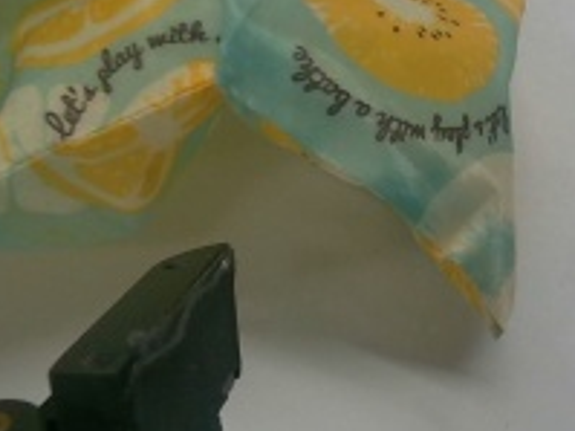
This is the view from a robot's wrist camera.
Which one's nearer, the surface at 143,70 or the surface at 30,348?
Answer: the surface at 143,70
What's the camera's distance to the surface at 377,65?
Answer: 123 millimeters
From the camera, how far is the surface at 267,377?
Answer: 171 millimeters
